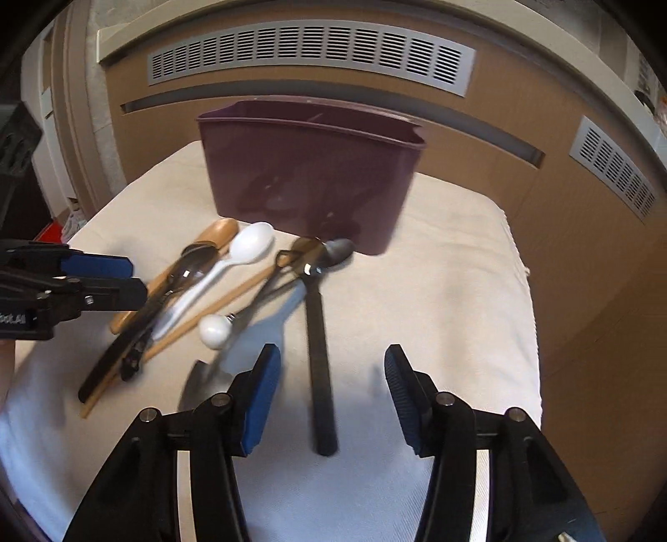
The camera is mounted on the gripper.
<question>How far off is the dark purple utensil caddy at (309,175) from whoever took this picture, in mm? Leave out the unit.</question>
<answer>178</answer>
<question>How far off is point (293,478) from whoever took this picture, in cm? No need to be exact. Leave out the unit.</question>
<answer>11</answer>
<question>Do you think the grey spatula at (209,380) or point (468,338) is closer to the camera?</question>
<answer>grey spatula at (209,380)</answer>
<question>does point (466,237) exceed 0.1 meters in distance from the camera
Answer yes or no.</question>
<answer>yes</answer>
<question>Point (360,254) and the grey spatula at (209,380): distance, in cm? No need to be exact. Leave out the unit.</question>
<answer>15</answer>
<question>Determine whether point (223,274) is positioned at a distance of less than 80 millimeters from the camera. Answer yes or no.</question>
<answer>no</answer>
